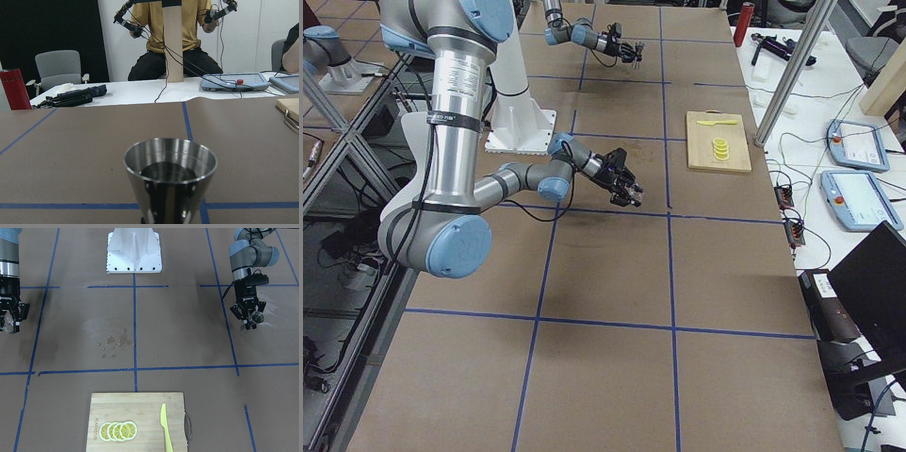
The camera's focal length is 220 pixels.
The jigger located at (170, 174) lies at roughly 13 cm from the camera.
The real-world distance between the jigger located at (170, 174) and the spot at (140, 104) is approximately 53 cm.
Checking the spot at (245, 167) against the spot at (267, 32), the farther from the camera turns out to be the spot at (267, 32).
